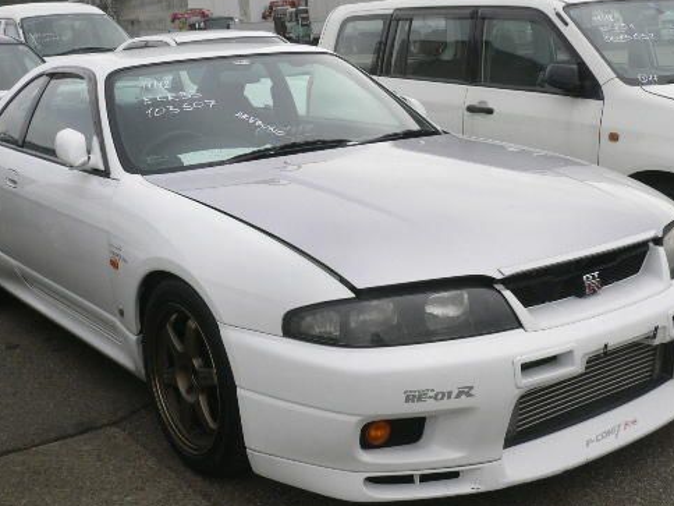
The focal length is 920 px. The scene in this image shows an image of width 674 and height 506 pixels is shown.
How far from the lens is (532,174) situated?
131 inches

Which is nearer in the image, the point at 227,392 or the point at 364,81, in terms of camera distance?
the point at 227,392

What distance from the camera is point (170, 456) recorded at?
3.29m

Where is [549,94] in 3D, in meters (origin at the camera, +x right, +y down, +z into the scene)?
(1.22, -0.91, 5.29)

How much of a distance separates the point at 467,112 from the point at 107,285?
3.00m

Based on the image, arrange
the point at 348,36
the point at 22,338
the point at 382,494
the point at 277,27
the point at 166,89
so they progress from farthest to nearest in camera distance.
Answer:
1. the point at 277,27
2. the point at 348,36
3. the point at 22,338
4. the point at 166,89
5. the point at 382,494

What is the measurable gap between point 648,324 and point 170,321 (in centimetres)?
155

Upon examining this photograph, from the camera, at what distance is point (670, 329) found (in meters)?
2.86

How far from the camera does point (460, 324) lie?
2555 millimetres

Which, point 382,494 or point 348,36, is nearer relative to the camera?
point 382,494

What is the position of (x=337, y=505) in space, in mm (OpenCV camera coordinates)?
(2, 789, 2877)

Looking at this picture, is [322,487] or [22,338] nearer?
[322,487]

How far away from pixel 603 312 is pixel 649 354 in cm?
35

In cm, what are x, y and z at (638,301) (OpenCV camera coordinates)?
(93, 15, 282)

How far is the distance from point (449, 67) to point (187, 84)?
2.54 meters

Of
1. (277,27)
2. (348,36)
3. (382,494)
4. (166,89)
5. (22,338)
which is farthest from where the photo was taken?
(277,27)

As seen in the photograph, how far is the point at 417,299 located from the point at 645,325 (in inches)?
29.5

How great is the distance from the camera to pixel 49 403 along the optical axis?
386 centimetres

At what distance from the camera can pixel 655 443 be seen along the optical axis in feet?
10.2

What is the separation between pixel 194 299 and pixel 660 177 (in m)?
2.84

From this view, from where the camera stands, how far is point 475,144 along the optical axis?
3977 mm

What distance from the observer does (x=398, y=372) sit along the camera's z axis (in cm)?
247

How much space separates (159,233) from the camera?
309cm
